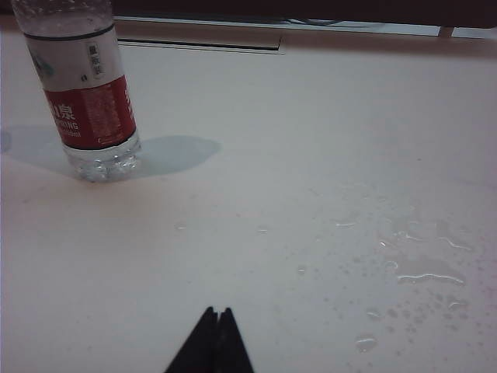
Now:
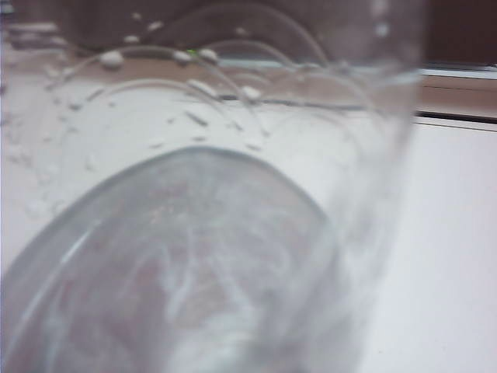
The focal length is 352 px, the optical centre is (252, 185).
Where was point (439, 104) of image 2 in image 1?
[245, 41]
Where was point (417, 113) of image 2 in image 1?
[230, 46]
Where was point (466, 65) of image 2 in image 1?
[270, 18]
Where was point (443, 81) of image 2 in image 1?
[255, 29]
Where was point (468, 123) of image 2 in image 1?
[256, 50]
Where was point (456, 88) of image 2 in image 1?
[260, 32]
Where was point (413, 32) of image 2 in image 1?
out of view
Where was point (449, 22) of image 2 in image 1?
out of view
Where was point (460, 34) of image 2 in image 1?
out of view
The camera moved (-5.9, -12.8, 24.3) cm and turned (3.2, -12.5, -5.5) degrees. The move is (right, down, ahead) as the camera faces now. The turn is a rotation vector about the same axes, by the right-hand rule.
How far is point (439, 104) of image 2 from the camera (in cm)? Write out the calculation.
Match in image 1: (245, 41)
Lens distortion: small
Without the rotation = (245, 41) rotated by (-3.2, 12.5, 5.5) degrees = (335, 64)
Parallax in x = 335 - 439 = -104 px
Pixels from centre = 335 - 252 = 83 px
Depth = (focal length * move right - pixels from centre * move ahead) / parallax = (352 * (-5.9) - 83 * 24.3) / (-104) = (-2076.8 - 2016.9) / (-104) = -4093.7 / (-104) = 39.4 cm
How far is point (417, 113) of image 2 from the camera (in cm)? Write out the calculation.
Match in image 1: (230, 46)
Lens distortion: small
Without the rotation = (230, 46) rotated by (-3.2, 12.5, 5.5) degrees = (319, 69)
Parallax in x = 319 - 417 = -98 px
Pixels from centre = 319 - 252 = 67 px
Depth = (focal length * move right - pixels from centre * move ahead) / parallax = (352 * (-5.9) - 67 * 24.3) / (-98) = (-2076.8 - 1628.1) / (-98) = -3704.9 / (-98) = 37.8 cm
